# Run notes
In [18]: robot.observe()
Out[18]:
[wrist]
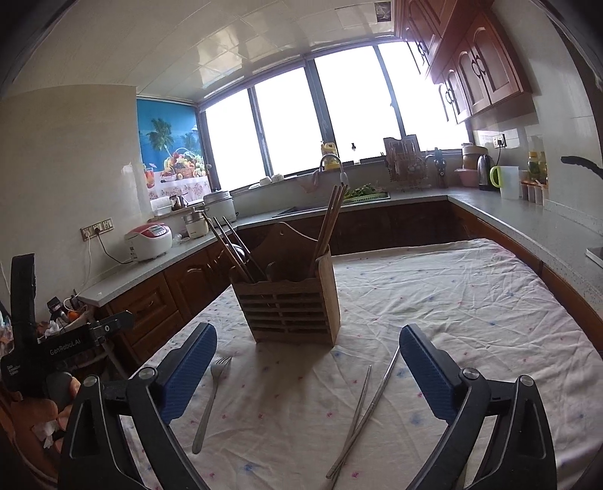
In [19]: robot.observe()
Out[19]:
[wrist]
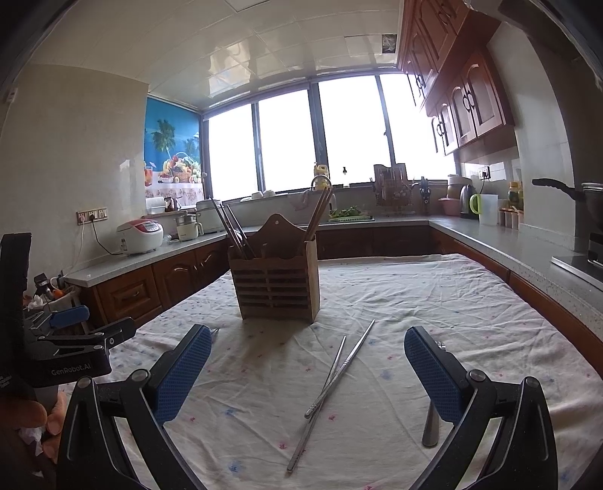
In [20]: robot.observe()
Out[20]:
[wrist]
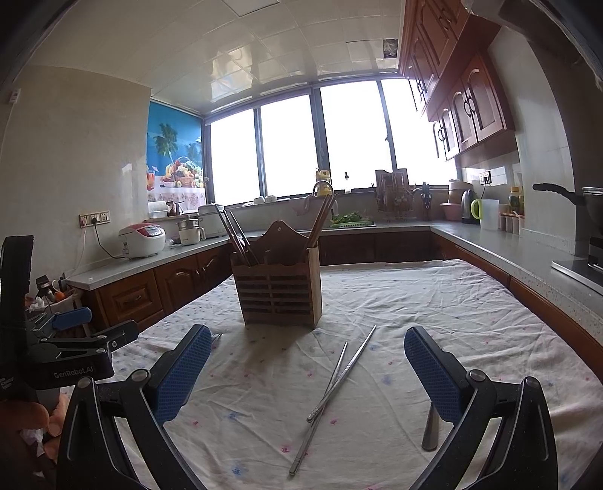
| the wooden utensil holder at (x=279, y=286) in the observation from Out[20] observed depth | 387 mm |
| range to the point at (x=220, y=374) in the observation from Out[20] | 272 mm |
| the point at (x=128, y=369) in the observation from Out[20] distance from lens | 258 mm |
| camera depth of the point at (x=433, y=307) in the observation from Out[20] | 393 mm |
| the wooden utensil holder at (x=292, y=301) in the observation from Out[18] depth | 323 mm |
